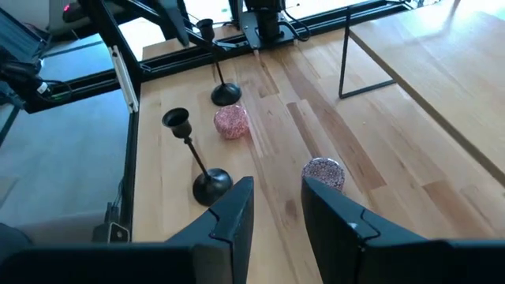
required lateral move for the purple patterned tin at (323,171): right
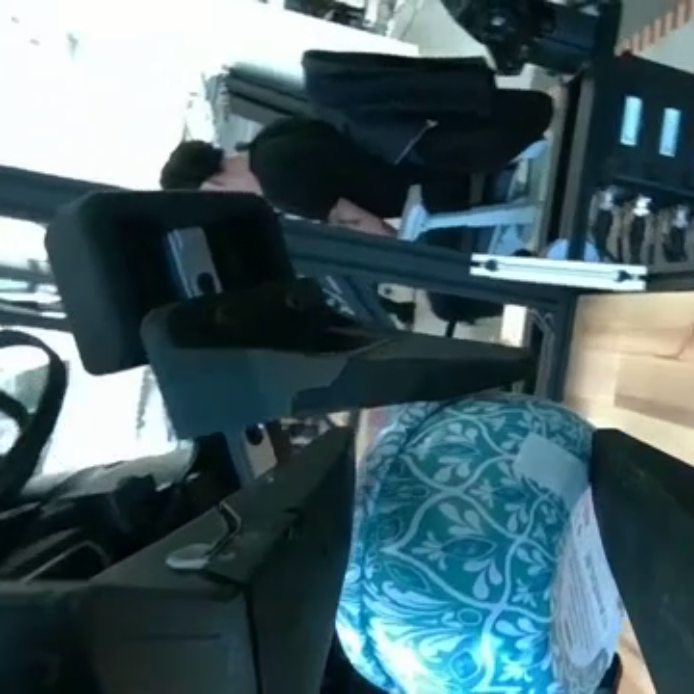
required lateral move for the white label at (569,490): right
